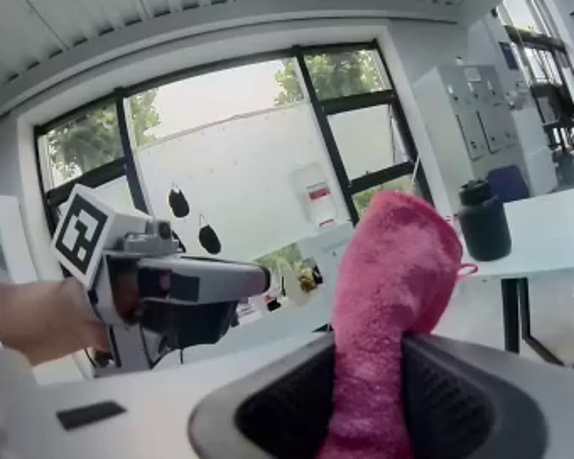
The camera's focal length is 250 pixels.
Input: Which has more distance from the camera: the spot at pixel 373,98 or the spot at pixel 362,358?
Output: spot at pixel 373,98
Input: What is the depth value of the spot at pixel 173,91 in feet?
Output: 7.2
Input: I'd like the distance from the camera to the spot at pixel 161,191. Report lengths in feet.
Output: 7.2
Input: Can you tell if the spot at pixel 201,113 is more than 4 feet away from the camera? Reply YES or NO.
Output: YES
Input: Work out how far the spot at pixel 270,90 is from the camera's viewpoint. Report lengths in feet.
Output: 7.5
Input: What distance is the spot at pixel 272,336 from the camera at in feet?
Output: 6.6
Input: dist the spot at pixel 270,90 to the spot at pixel 373,98 in feet?
Output: 3.5
